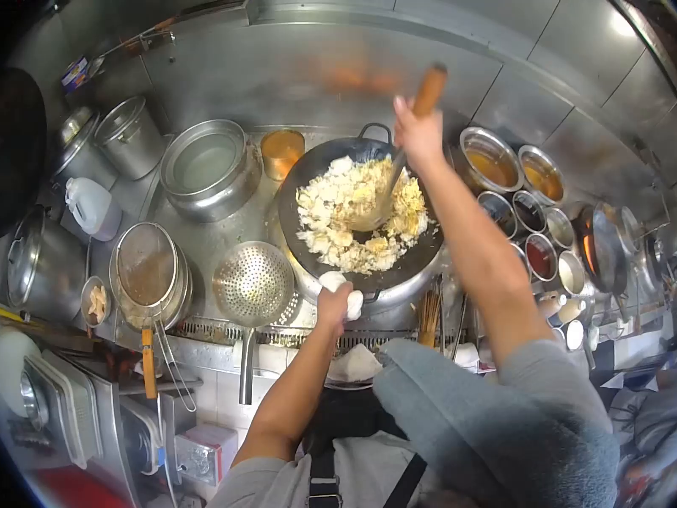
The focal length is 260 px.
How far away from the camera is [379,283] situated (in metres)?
0.64

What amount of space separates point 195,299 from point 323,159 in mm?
590

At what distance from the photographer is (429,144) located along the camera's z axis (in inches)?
12.92

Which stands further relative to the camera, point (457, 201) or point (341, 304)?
point (341, 304)

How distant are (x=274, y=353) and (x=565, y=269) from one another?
1256 millimetres

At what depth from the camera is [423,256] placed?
0.67 m

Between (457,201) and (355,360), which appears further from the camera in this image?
(355,360)

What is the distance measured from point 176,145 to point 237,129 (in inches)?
9.43

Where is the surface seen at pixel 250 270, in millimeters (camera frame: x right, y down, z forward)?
(-262, 47, 741)

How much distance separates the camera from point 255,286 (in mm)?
741

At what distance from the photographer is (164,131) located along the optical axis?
0.89 meters

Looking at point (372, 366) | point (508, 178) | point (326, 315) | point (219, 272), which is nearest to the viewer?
point (326, 315)

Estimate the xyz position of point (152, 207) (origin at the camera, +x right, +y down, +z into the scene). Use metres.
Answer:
(-0.761, -0.190, 0.846)

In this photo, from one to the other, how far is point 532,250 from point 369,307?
2.157 feet

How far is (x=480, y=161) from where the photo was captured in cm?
88.9

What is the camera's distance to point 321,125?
98.8cm

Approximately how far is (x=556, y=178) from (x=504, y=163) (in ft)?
0.92

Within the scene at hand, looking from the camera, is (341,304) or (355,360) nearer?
(341,304)

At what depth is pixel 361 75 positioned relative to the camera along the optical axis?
875mm

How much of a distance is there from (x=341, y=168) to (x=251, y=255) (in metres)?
0.36

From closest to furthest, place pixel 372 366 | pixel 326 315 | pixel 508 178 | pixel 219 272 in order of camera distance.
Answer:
1. pixel 326 315
2. pixel 372 366
3. pixel 219 272
4. pixel 508 178

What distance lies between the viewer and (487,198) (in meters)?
0.78

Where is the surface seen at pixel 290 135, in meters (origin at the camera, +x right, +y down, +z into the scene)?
(-0.171, -0.407, 0.823)
